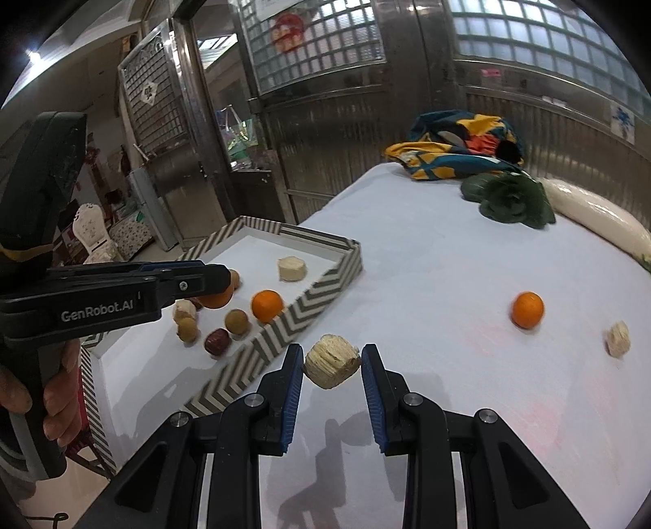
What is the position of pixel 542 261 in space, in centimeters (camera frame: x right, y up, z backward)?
(27.1, 3.5, -22.9)

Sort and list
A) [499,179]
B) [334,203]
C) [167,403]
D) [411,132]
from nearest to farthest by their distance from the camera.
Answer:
[167,403] < [499,179] < [334,203] < [411,132]

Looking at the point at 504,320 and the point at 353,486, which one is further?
the point at 504,320

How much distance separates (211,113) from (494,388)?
207.6cm

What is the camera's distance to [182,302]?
0.249 meters

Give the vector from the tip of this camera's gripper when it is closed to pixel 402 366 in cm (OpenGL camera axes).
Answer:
(5.7, -2.3, -5.5)

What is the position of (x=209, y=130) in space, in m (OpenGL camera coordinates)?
(-0.869, 1.164, -1.422)

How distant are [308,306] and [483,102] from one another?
2.108 ft

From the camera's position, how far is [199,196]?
175.8 cm

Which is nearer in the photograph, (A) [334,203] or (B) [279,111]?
(A) [334,203]

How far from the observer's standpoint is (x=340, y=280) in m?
0.247

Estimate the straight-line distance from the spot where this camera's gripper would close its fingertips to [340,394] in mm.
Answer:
63

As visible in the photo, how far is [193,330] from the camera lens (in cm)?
23.2

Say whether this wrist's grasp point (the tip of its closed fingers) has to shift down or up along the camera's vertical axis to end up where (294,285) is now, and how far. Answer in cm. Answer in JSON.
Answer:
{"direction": "up", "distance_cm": 4.1}

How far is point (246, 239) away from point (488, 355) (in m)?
0.366

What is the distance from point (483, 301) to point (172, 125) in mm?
2106

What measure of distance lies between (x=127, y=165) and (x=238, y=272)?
4.844 metres

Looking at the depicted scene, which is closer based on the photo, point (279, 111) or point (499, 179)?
point (499, 179)

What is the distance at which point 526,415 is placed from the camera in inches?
4.86

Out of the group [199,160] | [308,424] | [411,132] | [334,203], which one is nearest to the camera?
[308,424]

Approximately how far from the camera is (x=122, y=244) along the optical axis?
2.335 m

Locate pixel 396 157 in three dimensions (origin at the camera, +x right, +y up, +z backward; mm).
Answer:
(145, 278, -463)

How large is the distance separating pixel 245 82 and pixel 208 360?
4.018 feet

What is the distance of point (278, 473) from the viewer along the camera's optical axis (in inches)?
5.30

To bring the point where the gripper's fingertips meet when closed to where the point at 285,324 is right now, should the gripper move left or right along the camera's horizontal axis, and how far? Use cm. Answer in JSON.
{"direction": "left", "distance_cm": 3.5}

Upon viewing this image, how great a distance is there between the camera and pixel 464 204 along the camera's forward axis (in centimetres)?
35.5

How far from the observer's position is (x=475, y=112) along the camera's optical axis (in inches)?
16.84
